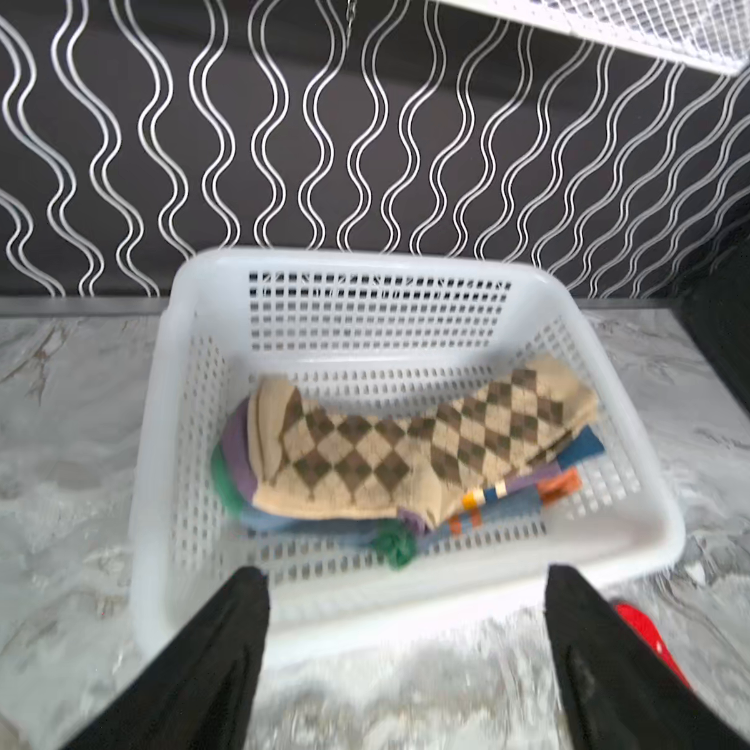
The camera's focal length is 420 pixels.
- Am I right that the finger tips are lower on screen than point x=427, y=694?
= no
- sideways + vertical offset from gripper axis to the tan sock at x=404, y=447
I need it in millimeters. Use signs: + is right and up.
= [-5, -120]
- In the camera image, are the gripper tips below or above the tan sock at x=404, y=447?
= below
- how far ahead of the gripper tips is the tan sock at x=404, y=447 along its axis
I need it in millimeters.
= 202
